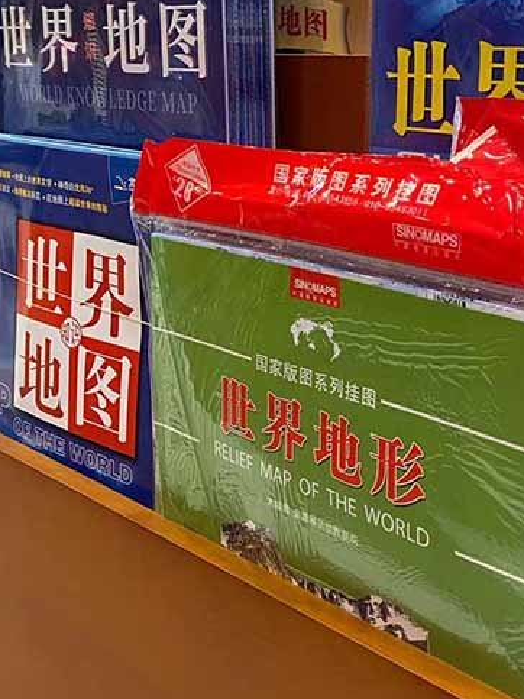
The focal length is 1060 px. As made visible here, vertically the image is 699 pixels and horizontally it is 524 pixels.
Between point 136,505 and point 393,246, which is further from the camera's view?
point 136,505

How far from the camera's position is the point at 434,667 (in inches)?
25.4

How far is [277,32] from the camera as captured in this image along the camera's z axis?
88 centimetres

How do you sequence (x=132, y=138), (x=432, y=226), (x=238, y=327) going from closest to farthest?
1. (x=432, y=226)
2. (x=238, y=327)
3. (x=132, y=138)

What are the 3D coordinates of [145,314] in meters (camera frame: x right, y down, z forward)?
(-0.09, -0.03, 0.83)

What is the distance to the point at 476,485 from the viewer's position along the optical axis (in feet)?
2.03

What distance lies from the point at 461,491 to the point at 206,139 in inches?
14.1

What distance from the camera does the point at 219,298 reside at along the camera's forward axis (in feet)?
2.39

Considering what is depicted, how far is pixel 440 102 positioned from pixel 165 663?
45 centimetres

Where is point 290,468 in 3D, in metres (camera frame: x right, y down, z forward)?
(0.02, 0.08, 0.71)

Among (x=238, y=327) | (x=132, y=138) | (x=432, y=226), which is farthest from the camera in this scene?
(x=132, y=138)

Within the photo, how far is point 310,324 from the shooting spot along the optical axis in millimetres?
682

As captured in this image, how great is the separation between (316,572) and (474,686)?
0.43 feet

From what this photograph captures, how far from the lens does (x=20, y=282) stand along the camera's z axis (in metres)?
0.93

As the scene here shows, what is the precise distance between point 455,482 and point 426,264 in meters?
0.12

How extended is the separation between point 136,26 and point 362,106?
20cm

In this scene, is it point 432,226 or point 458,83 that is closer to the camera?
point 432,226

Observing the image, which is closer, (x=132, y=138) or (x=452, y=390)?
(x=452, y=390)

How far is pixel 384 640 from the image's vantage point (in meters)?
0.67

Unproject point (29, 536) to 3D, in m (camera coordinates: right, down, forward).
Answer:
(-0.20, 0.16, 0.91)

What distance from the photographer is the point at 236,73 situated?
32.1 inches

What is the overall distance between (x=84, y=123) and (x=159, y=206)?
0.70 ft

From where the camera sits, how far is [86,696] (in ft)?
2.94
